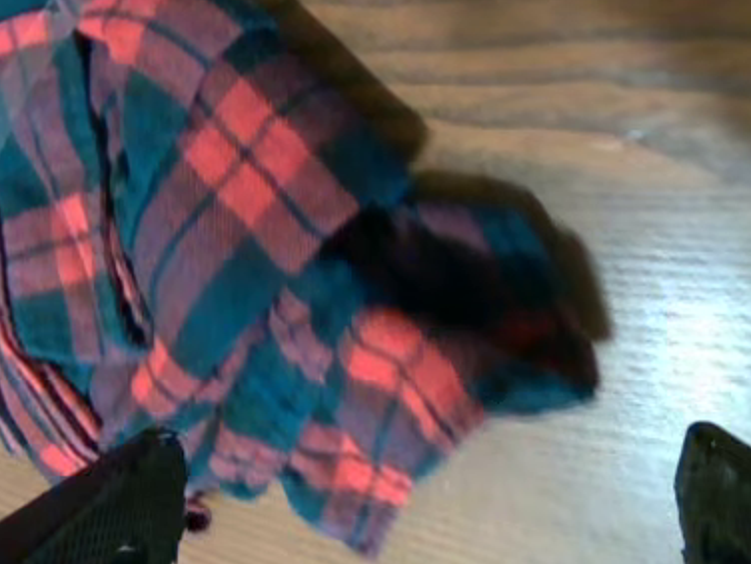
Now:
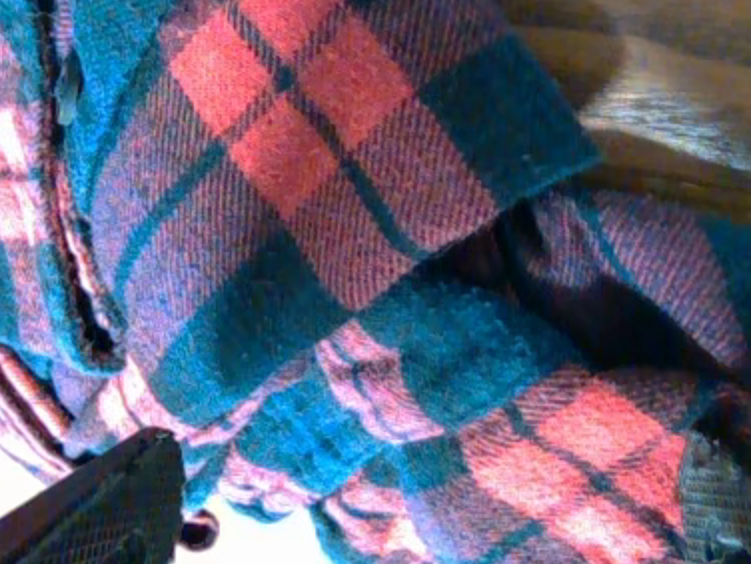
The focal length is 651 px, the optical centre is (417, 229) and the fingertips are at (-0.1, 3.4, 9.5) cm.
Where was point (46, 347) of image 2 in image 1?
[94, 352]
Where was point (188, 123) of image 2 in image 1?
[194, 183]
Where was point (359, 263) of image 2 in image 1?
[292, 245]
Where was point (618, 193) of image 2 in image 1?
[430, 199]
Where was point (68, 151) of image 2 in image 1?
[119, 213]
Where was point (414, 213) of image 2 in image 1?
[317, 213]
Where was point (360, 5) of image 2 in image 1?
[281, 114]
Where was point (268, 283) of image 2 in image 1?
[242, 265]
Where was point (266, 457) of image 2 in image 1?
[245, 428]
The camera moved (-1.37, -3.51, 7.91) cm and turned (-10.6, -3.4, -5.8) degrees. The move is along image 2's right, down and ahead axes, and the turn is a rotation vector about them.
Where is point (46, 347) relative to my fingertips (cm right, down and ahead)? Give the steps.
Same point in image 1: (94, 352)
Lens distortion: small
Without the rotation = (94, 352) rotated by (10.6, 3.4, 5.8) degrees = (140, 199)
Shift in y = 199 - 347 = -148 px
Pixels from centre = 199 - 229 = -30 px
Depth = (focal length · move down - pixels from centre · move ahead) / shift = (651 · (-3.51) - (-30) · 7.91) / (-148) = (-2285.01 - (-237.3)) / (-148) = -2047.71 / (-148) = 13.8 cm
Right of the camera = (x - centre x) · depth / focal length = (46 - 417) · 13.8 / 651 = -7.9 cm
Down from the camera = (y - centre y) · depth / focal length = (347 - 229) · 13.8 / 651 = 2.5 cm
From the fingertips = (right, down, depth) - fingertips = (-7.9, 2.5, 13.8) - (-0.1, 3.4, 9.5) = (-7.8, -0.9, 4.3) cm
Is that point where the fingertips would close? no
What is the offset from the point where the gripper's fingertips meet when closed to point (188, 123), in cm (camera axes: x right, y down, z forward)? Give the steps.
Same point in image 1: (194, 183)
Lens distortion: small
Without the rotation = (194, 183) rotated by (10.6, 3.4, 5.8) degrees = (242, 40)
Shift in y = 40 - 123 = -83 px
Pixels from centre = 40 - 229 = -189 px
Depth = (focal length · move down - pixels from centre · move ahead) / shift = (651 · (-3.51) - (-189) · 7.91) / (-83) = (-2285.01 - (-1494.99)) / (-83) = -790.02 / (-83) = 9.5 cm
Right of the camera = (x - centre x) · depth / focal length = (188 - 417) · 9.5 / 651 = -3.3 cm
Down from the camera = (y - centre y) · depth / focal length = (123 - 229) · 9.5 / 651 = -1.5 cm
From the fingertips = (right, down, depth) - fingertips = (-3.3, -1.5, 9.5) - (-0.1, 3.4, 9.5) = (-3.2, -4.9, 0.0) cm
Is that point where the fingertips would close? no
